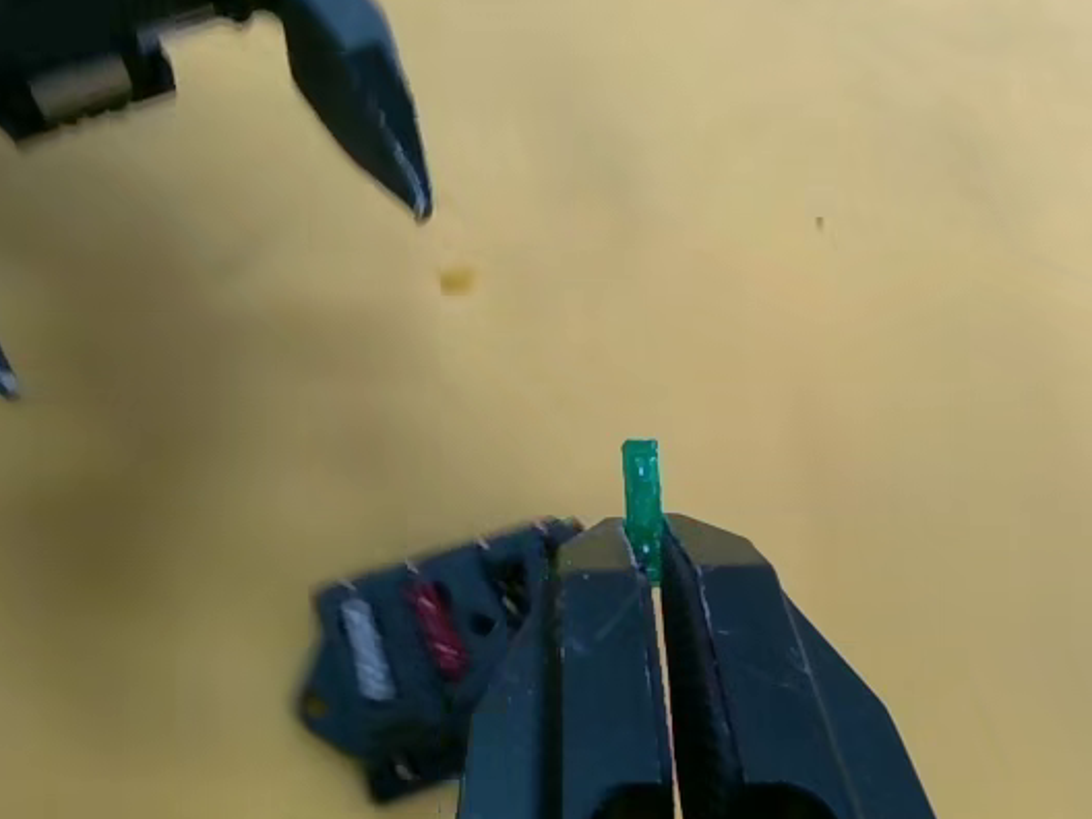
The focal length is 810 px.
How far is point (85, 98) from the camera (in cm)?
17.0
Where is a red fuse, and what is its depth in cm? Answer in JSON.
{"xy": [441, 638], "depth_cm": 18.7}
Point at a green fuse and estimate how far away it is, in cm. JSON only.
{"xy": [644, 522], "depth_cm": 9.4}
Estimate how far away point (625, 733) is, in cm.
6.2
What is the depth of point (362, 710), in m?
0.178
